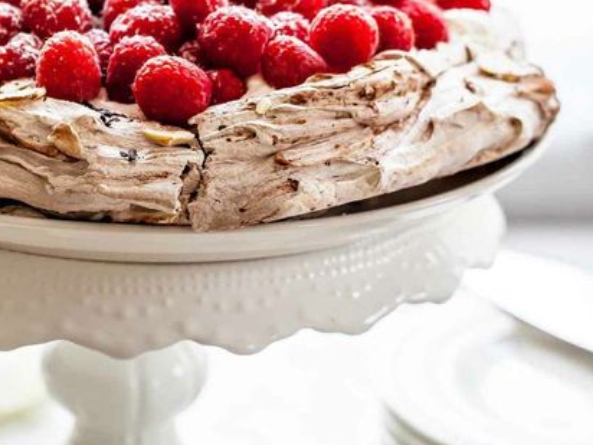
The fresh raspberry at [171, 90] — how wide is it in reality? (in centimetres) roughly 2.2 centimetres
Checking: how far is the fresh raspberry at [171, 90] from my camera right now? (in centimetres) roughly 60.1 centimetres
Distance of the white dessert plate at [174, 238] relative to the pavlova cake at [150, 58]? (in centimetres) roughly 6.6 centimetres
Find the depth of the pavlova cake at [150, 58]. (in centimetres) roughly 61.7 centimetres
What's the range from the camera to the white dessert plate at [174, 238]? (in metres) roughly 0.579 metres
